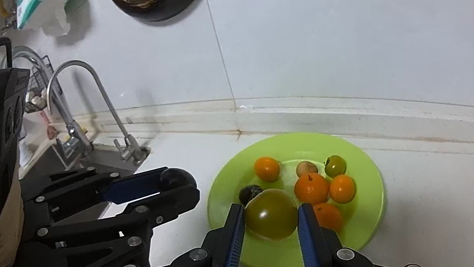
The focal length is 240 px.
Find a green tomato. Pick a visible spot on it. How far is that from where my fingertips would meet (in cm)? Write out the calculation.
Where the fingertips would meet: at (272, 211), depth ≈ 12.9 cm
Green tomato: at (271, 219), depth ≈ 10.8 cm
Ahead = object depth − fingertip depth = 10.8 − 12.9 = -2.1 cm
Right of the fingertips ≈ -0.1 cm
Down from the fingertips ≈ -0.2 cm
Straight-line distance = √(ahead² + right² + down²) = √((-2.1)² + (-0.1)² + (-0.2)²) = 2.1 cm
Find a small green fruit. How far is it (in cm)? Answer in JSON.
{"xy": [335, 166], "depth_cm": 28.6}
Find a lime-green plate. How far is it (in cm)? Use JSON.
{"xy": [370, 178], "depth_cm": 26.9}
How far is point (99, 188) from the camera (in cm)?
13.2
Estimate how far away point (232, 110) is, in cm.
40.8
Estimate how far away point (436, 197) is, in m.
0.243
